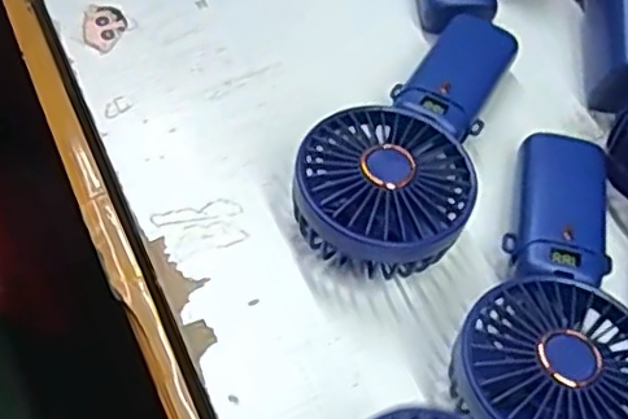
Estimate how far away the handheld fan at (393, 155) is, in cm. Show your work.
Endpoints: (460, 14), (387, 278)
Physical span ≈ 14.4 cm
Span in pixels = √((460 − 387)² + (278 − 14)²) = 274 px
Focal length ≈ 760 px
Depth = focal length × physical span ÷ span in pixels = 760 × 14.4 ÷ 274 = 39.9 cm
